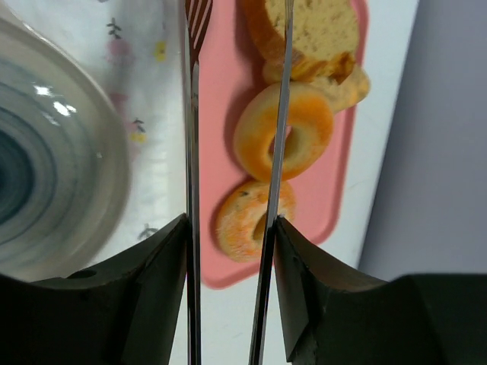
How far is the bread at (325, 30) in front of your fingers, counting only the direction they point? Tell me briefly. Approx. 17.8 cm.
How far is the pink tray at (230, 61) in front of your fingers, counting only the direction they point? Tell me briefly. Approx. 16.3 cm.
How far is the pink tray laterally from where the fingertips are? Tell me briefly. Roughly 0.6 cm left.
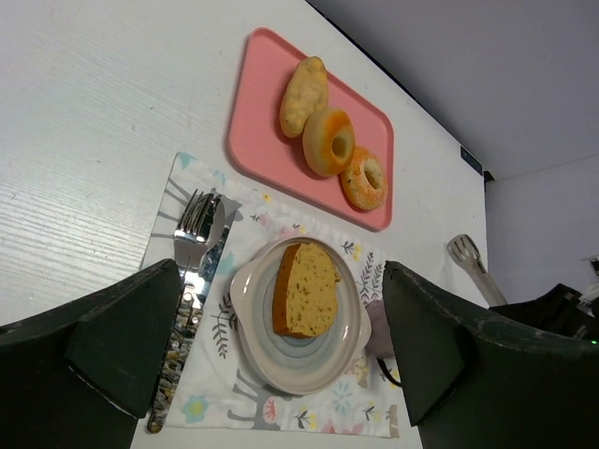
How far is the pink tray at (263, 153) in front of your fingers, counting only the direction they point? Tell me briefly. Approx. 28.7 cm.
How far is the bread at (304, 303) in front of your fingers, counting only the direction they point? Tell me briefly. Approx. 12.0 cm.
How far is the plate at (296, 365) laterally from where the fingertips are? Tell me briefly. Roughly 0.9 cm right.
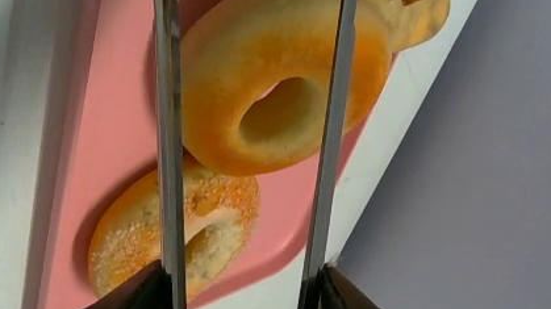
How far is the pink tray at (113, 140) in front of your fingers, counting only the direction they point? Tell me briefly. Approx. 7.6 cm.
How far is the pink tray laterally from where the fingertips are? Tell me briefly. Roughly 5.7 cm left.
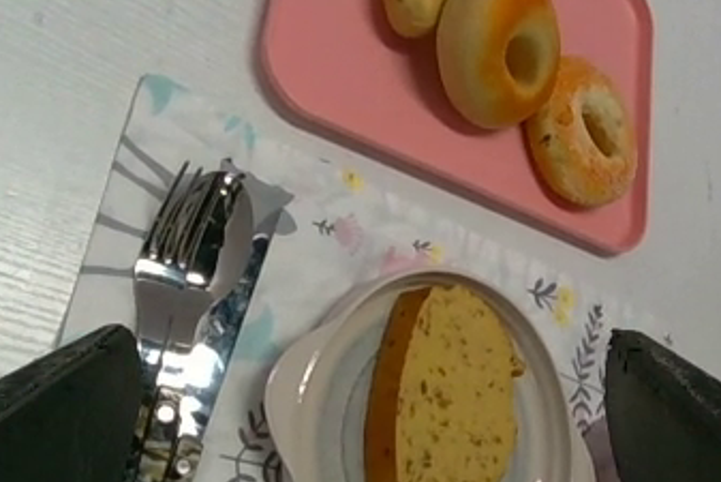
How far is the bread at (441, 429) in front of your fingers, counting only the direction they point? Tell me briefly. Approx. 11.6 cm.
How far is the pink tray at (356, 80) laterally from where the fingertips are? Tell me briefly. Roughly 2.0 cm left.
